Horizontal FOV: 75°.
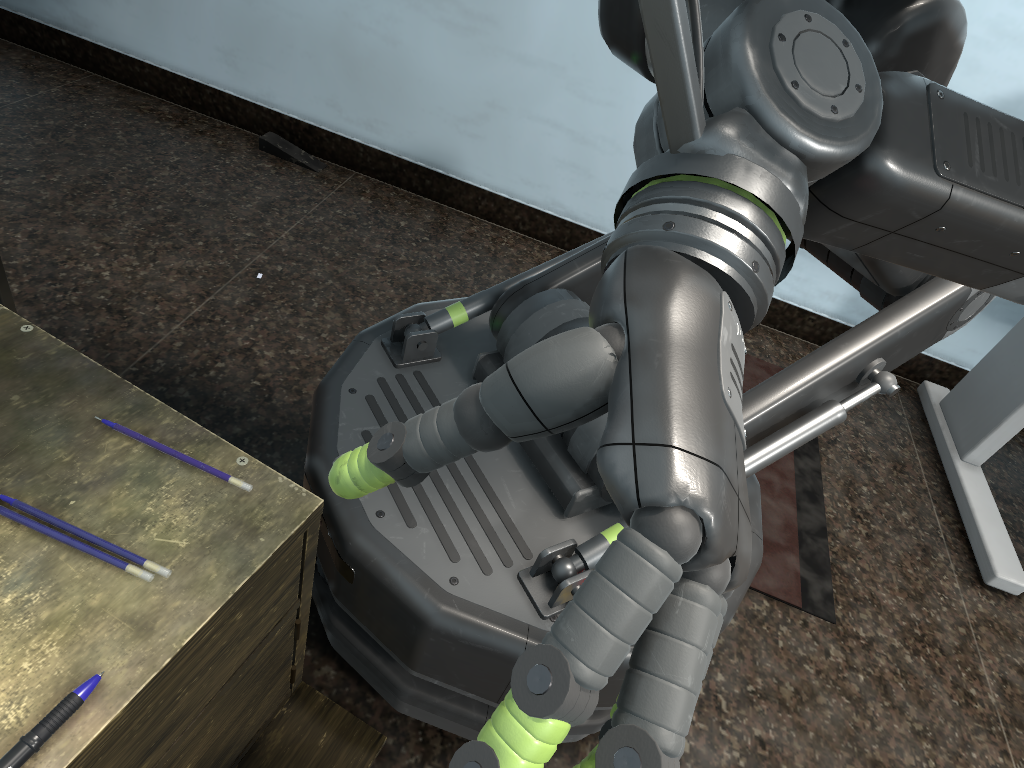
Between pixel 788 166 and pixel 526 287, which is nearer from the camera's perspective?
pixel 788 166

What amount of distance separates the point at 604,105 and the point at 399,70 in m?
0.439

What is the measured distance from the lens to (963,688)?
3.104 ft

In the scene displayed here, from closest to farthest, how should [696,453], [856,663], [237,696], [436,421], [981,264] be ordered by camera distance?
[696,453]
[436,421]
[981,264]
[237,696]
[856,663]

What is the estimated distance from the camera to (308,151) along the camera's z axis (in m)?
1.559

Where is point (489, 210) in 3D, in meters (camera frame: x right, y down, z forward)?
(-0.052, -0.402, 1.536)

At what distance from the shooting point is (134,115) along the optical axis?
4.877ft

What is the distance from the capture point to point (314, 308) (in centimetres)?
117.3

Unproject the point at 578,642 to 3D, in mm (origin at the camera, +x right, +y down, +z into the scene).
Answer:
(15, 59, 150)

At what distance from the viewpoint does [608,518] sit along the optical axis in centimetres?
67.5

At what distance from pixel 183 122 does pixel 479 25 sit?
731 mm

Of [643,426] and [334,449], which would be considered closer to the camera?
[643,426]

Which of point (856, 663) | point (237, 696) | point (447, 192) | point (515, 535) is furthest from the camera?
point (447, 192)

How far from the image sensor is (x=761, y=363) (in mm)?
1409

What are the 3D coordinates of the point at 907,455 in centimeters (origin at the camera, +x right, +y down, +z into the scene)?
(78.7, 14.2, 131.9)

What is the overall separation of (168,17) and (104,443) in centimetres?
136.6

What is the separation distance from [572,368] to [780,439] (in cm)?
50.4

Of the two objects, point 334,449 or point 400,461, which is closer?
point 400,461

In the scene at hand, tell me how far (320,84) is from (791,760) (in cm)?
150.1

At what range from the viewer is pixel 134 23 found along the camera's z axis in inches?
58.27

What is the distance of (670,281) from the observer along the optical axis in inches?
7.64

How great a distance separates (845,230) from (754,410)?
1.186 ft

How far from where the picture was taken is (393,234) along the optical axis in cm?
141.1
